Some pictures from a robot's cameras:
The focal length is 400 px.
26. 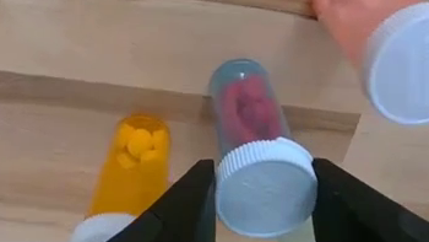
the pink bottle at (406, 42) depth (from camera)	7.7 centimetres
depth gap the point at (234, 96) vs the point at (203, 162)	2.8 centimetres
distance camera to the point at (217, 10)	13.6 centimetres
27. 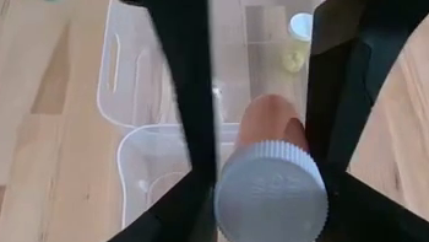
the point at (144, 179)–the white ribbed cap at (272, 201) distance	27.6 centimetres
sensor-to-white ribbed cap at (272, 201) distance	9.1 centimetres
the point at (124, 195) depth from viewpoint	34.9 centimetres
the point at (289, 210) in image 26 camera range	9.8 centimetres
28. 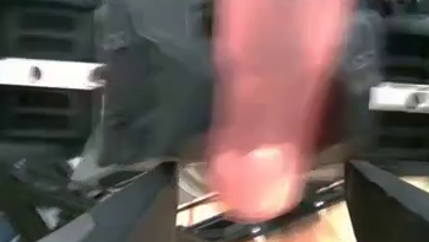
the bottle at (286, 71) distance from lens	8.8 centimetres
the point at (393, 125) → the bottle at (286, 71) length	8.3 centimetres
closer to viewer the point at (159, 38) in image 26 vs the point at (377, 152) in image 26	the point at (159, 38) in image 26
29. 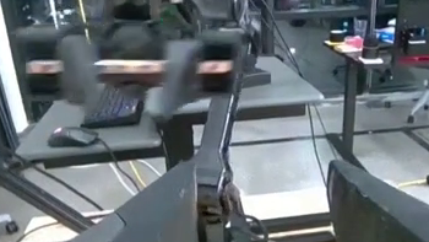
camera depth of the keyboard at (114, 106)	113.5 centimetres
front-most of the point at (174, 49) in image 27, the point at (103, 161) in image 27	the point at (174, 49) in image 27
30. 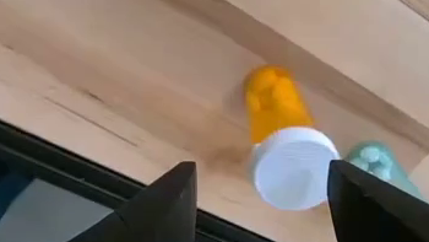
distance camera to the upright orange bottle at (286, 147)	11.4 centimetres
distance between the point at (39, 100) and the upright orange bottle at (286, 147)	11.1 centimetres
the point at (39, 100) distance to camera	17.0 centimetres
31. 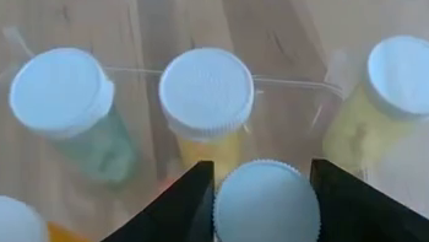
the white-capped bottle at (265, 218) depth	8.9 centimetres
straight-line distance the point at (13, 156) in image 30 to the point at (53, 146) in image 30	1.7 centimetres
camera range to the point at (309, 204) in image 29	78.2 centimetres
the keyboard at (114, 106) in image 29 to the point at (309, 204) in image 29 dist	62.2 centimetres
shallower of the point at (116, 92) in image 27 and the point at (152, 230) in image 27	the point at (152, 230) in image 27
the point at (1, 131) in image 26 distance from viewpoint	15.9 centimetres
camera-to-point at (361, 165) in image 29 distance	260.3 centimetres
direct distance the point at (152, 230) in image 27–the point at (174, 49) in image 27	4.5 centimetres
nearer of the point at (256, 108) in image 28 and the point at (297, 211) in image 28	the point at (256, 108) in image 28
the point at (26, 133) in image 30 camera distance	17.9 centimetres
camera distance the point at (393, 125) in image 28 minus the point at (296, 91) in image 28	6.0 centimetres
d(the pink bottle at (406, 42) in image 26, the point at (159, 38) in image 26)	8.7 centimetres
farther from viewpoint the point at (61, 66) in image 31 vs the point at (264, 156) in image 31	the point at (264, 156) in image 31
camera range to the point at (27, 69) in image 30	16.3 centimetres
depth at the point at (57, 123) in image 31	10.7 centimetres
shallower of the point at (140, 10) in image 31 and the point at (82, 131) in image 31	the point at (82, 131) in image 31
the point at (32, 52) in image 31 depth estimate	19.2 centimetres
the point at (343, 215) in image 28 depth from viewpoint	59.7 centimetres
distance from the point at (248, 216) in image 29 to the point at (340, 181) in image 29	64.6 centimetres
